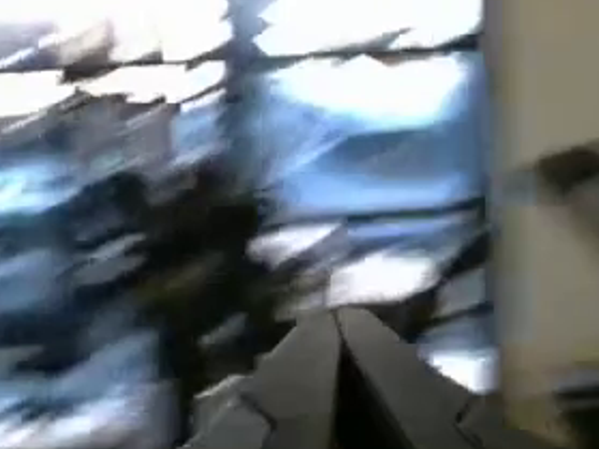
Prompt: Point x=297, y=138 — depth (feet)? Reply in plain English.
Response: 10.6 ft, roughly.

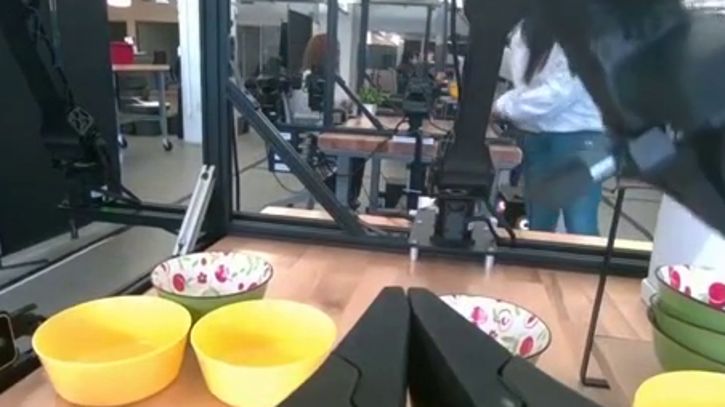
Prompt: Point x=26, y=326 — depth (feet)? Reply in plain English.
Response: 1.5 ft, roughly.

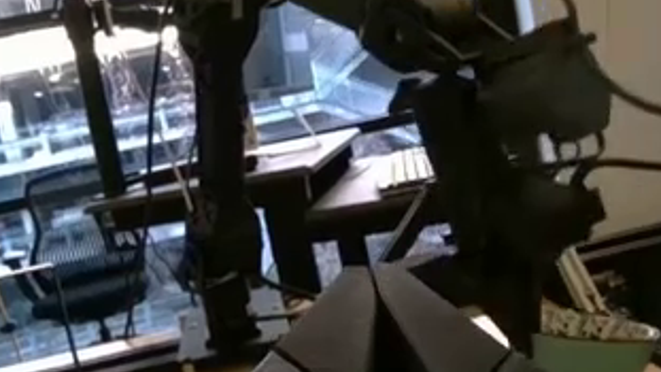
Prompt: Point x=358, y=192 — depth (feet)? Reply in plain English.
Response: 4.2 ft, roughly.

